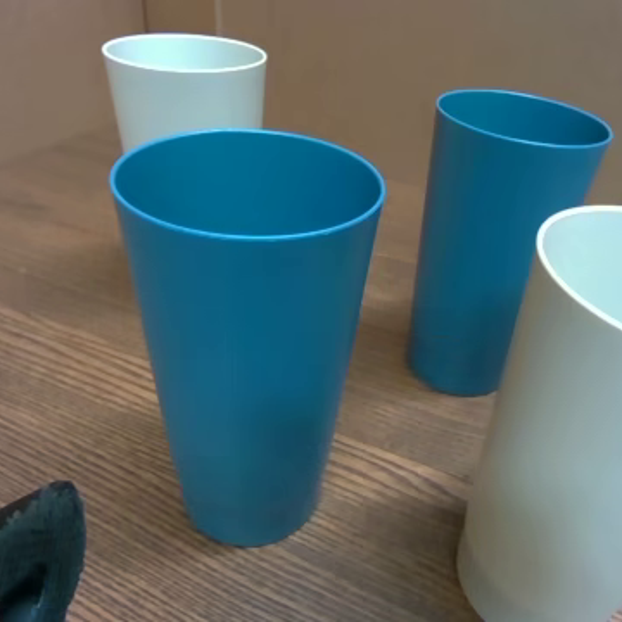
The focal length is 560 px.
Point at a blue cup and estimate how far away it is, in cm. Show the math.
Position in the image: (249, 204)
Endpoints: (235, 129), (317, 497)
Size in pixels = √((317 - 235)² + (497 - 129)²) = 377 px
Actual size ≈ 16.4 cm
Depth = focal length · actual size / size in pixels = 560 · 16.4 / 377 = 24.4 cm
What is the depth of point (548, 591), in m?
0.202
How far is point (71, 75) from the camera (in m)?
0.588
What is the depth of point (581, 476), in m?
0.167
